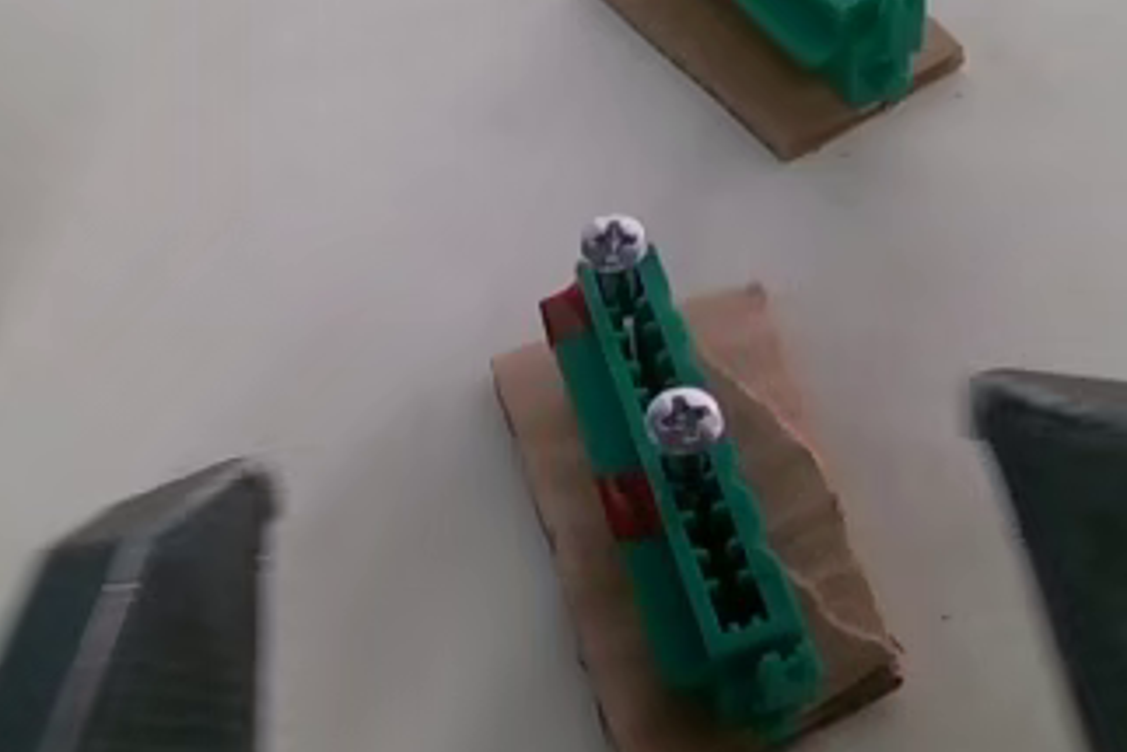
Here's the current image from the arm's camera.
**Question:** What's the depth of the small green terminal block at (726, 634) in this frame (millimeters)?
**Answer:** 116 mm

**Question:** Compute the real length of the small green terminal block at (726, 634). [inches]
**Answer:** 1.9 in

